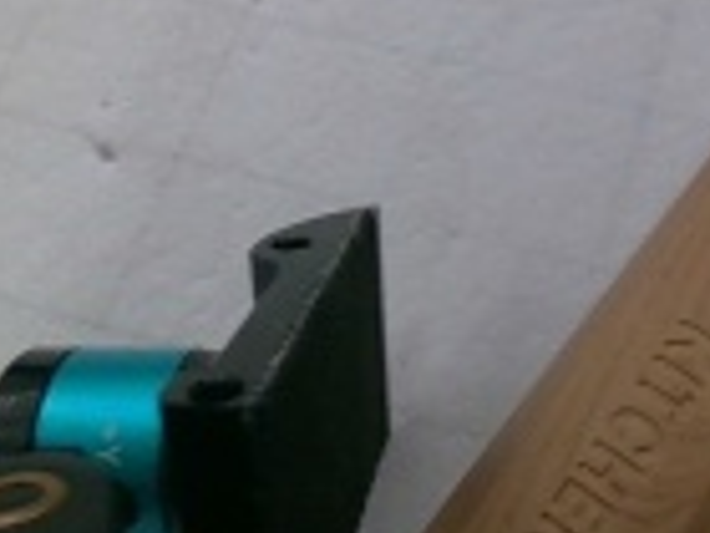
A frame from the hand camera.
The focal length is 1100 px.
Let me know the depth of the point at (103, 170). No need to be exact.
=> 0.13m.
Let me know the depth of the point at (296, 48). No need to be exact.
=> 0.13m.
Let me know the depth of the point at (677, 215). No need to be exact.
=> 0.10m.
